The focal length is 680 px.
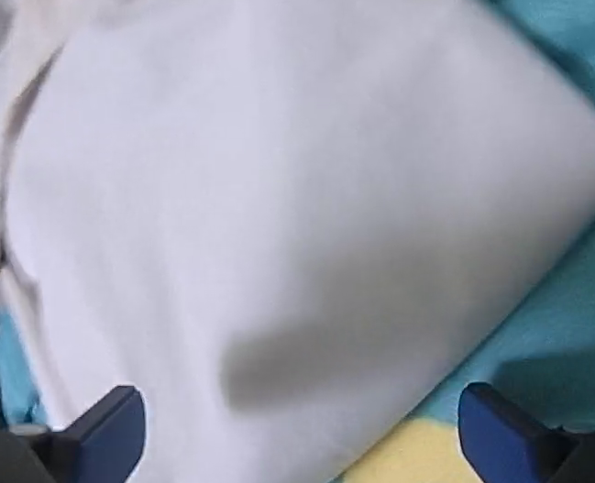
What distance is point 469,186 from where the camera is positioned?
153 mm

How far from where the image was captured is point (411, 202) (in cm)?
16.0

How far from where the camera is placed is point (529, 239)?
14.9 centimetres

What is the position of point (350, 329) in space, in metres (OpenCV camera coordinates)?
(0.014, 0.022, 0.173)

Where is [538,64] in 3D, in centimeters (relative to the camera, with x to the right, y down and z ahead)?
(5.4, -4.0, 14.2)

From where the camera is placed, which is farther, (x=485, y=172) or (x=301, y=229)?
(x=301, y=229)

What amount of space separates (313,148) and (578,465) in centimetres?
10.6

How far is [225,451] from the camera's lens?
201 mm

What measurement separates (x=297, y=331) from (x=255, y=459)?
0.158 ft

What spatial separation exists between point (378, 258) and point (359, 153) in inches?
1.02

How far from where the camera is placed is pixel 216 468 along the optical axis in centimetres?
20.6

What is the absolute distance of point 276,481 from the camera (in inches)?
7.88

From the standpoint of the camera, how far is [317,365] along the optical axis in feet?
0.59

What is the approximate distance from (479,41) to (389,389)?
3.59 inches

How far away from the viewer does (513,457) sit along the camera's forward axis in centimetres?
10.7

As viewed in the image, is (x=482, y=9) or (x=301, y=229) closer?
(x=482, y=9)

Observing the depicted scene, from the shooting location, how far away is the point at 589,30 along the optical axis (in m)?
0.14

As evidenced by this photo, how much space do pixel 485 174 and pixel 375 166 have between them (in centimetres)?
2.7

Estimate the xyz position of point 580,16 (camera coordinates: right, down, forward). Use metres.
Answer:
(0.065, -0.051, 0.141)

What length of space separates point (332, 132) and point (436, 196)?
0.100ft
